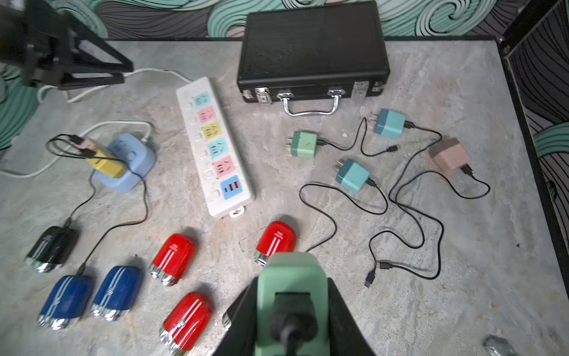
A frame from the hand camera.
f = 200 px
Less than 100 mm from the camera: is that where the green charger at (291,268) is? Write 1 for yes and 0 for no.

1

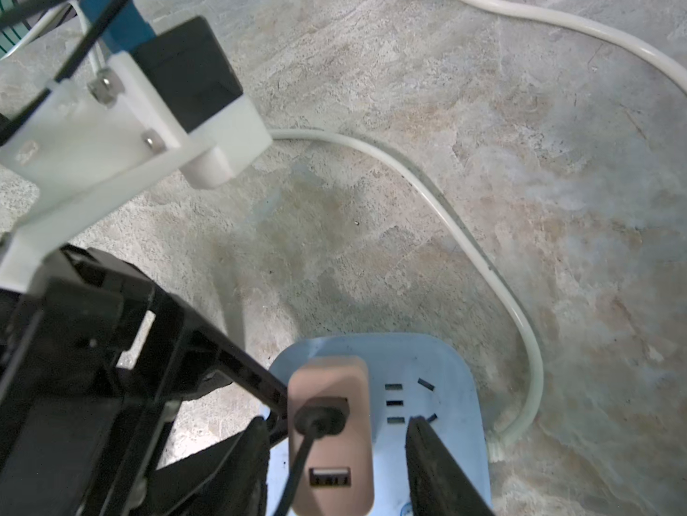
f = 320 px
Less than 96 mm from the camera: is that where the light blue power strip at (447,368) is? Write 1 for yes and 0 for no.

0

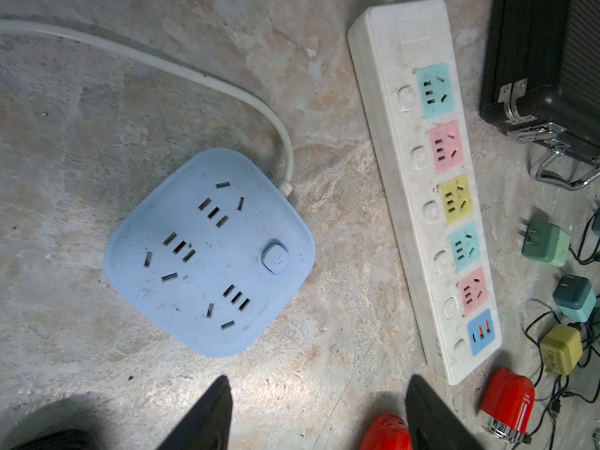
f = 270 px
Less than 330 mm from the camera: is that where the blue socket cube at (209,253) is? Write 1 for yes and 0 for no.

1

